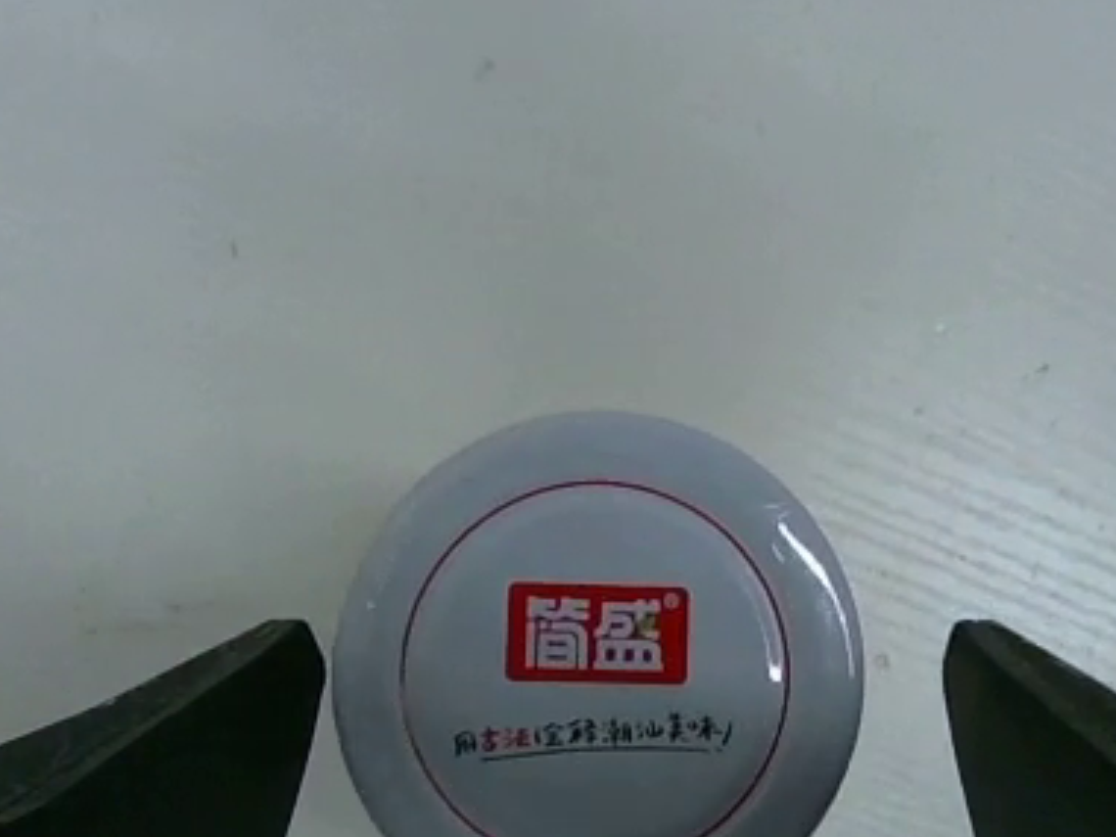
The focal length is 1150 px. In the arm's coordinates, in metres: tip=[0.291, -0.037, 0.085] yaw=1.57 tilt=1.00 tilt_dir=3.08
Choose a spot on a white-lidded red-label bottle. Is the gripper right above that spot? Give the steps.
White-lidded red-label bottle: at (597, 674)
Where the gripper would land: (626, 648)
Offset right in the image ≈ -0.005 m
Offset up in the image ≈ -0.003 m
Image right, in the arm's axes = (cos(yaw), sin(yaw)) = (cos(1.57), sin(1.57)) = (0.001, 1.000)
Image up, in the arm's axes = (-sin(yaw), cos(yaw)) = (-1.000, 0.001)
Move = offset right × image right + offset up × image up = -0.005 × (0.001, 1.000) + (-0.003) × (-1.000, 0.001) = (0.003, -0.005) m
Goal = tip + move = (0.291, -0.037) + (0.003, -0.005) = (0.294, -0.042) m
Length of the move = √(0.003² + (-0.005)²) = 0.006 m
Lined up (within 0.02 m)? 0.006 < 0.02, so yes
